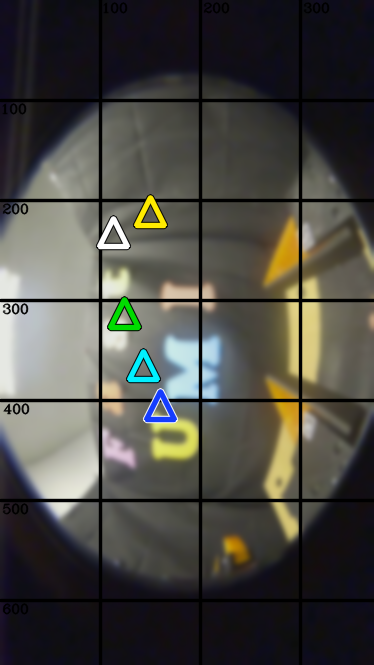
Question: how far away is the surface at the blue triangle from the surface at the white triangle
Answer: Somewhere around 1.157 metres.

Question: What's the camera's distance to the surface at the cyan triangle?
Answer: 0.867 metres.

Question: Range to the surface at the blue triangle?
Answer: 0.833 metres or so.

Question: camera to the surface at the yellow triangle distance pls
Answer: It's roughly 0.755 metres from the lens.

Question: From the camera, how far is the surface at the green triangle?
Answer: 0.908 metres.

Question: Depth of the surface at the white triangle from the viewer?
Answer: I'd estimate 0.872 metres.

